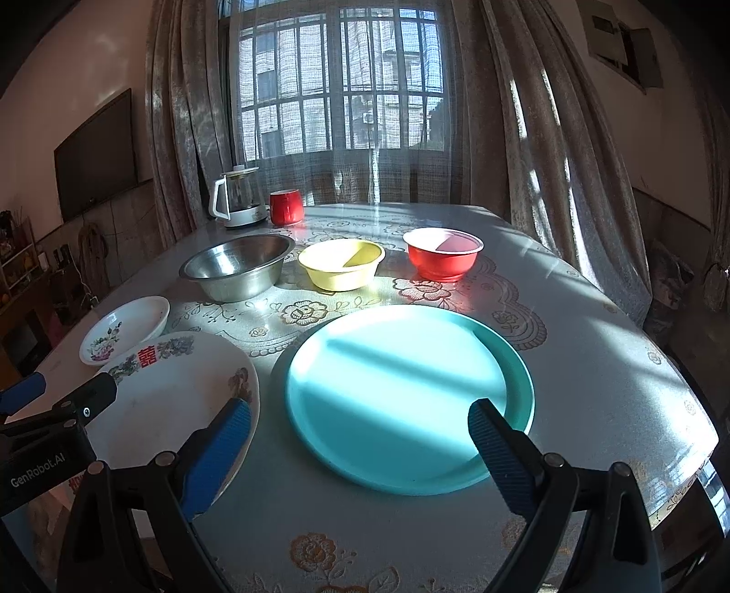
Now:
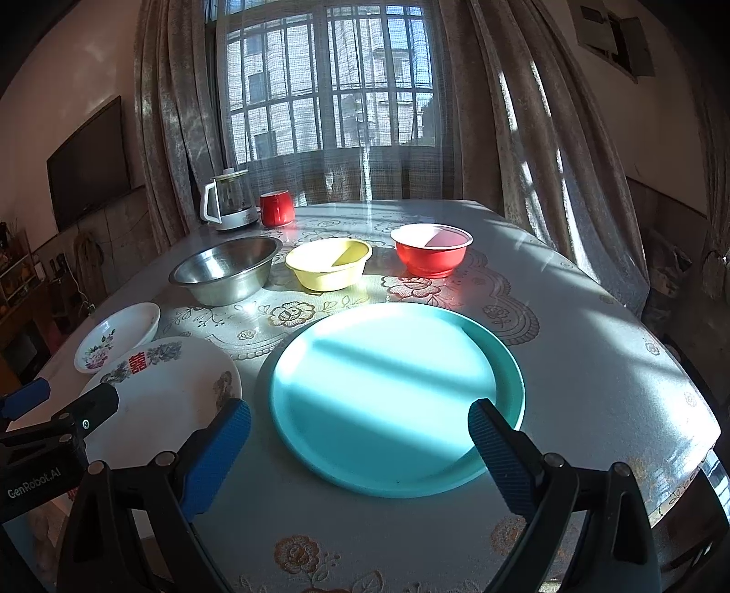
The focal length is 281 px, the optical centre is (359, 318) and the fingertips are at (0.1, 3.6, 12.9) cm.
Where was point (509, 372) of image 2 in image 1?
[519, 376]
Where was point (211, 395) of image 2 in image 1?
[226, 391]
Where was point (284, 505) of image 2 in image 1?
[300, 502]
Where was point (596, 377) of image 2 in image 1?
[600, 383]
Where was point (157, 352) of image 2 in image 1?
[168, 346]
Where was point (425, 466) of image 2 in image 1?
[438, 465]
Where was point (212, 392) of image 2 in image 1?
[227, 388]
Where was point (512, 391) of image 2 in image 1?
[522, 395]
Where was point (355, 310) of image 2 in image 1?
[367, 311]
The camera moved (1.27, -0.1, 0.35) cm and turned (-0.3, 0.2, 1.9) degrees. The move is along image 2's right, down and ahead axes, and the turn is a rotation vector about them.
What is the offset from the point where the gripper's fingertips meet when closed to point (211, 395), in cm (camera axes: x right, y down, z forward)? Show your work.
In image 1: (226, 391)
Lens distortion: too large to triangulate
Depth by eye ≈ 19.0 cm
Right of the camera ≈ -11.4 cm
Down from the camera ≈ 5.9 cm
From the fingertips = (right, down, depth) - fingertips = (-11.4, 5.9, 19.0) - (0.1, 3.6, 12.9) = (-11.5, 2.3, 6.1) cm
Between the fingers? no
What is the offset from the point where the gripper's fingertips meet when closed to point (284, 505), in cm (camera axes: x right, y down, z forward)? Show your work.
In image 1: (300, 502)
Lens distortion: too large to triangulate
Depth by eye ≈ 14.1 cm
Right of the camera ≈ -4.6 cm
Down from the camera ≈ 11.5 cm
From the fingertips = (right, down, depth) - fingertips = (-4.6, 11.5, 14.1) - (0.1, 3.6, 12.9) = (-4.7, 7.9, 1.2) cm
Between the fingers? no
